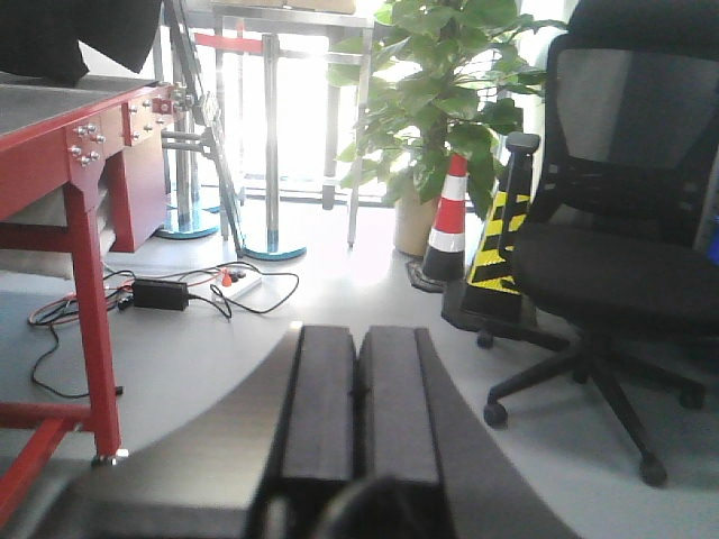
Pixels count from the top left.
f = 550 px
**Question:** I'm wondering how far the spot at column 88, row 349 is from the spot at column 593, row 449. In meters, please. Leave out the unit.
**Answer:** 1.16

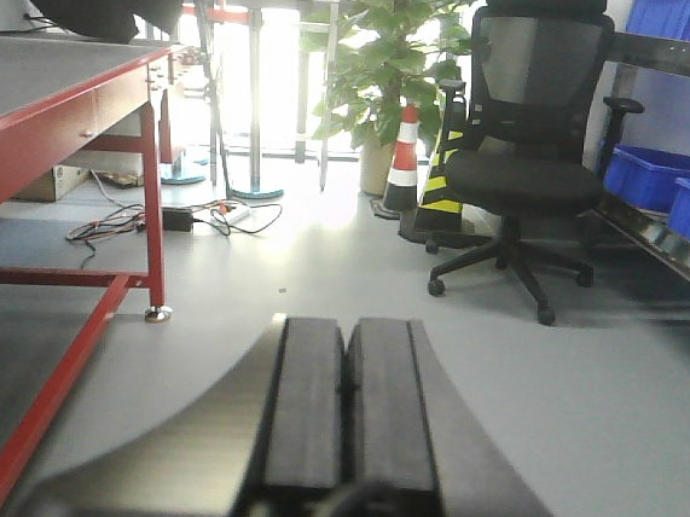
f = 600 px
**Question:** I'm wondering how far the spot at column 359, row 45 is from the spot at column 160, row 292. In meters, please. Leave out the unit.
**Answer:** 1.69

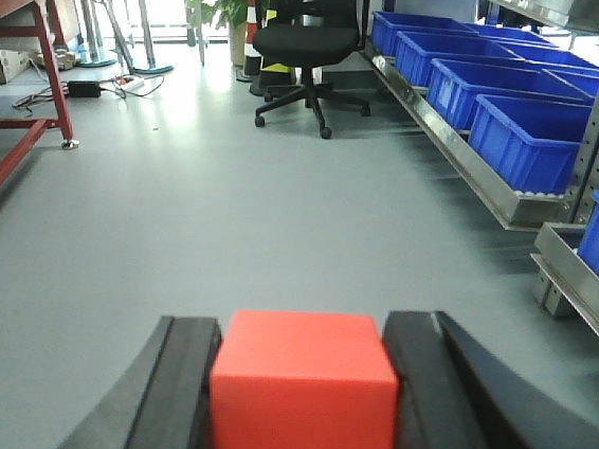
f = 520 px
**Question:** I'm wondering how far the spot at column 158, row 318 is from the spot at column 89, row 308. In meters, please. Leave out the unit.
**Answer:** 0.22

